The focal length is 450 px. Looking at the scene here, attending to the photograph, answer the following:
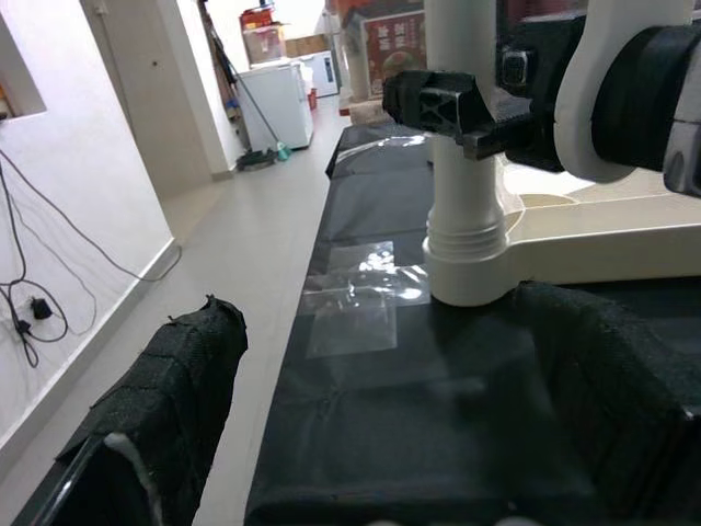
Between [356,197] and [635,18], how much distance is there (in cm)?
38.8

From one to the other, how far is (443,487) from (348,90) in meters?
1.150

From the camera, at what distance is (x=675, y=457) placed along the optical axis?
0.193 ft

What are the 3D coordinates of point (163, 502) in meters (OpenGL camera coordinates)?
(-0.028, -0.035, -0.066)

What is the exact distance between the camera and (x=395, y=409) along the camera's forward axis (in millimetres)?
232

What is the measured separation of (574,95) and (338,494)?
0.189 m

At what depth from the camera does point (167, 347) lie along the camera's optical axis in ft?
0.250

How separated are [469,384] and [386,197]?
29.9cm

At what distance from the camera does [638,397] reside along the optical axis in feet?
0.210

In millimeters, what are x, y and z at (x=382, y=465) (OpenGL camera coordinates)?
(14, -94, -208)

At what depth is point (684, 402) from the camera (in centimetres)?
5.8

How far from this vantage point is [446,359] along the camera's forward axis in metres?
0.258

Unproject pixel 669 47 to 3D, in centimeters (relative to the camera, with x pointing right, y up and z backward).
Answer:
(9.5, 6.5, -13.2)

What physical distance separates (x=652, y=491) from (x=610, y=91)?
0.128 m

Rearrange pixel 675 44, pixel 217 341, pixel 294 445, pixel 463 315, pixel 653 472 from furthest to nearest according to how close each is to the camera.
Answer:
1. pixel 463 315
2. pixel 294 445
3. pixel 675 44
4. pixel 217 341
5. pixel 653 472

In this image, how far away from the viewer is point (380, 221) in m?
0.444

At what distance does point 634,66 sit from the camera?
0.455 feet

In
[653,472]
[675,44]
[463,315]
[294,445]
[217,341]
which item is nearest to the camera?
[653,472]

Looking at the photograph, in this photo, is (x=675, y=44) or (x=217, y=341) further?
(x=675, y=44)

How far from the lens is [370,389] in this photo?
9.75 inches

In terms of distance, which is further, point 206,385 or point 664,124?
point 664,124

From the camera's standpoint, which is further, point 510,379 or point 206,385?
point 510,379

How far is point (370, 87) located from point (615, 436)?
47.32 inches
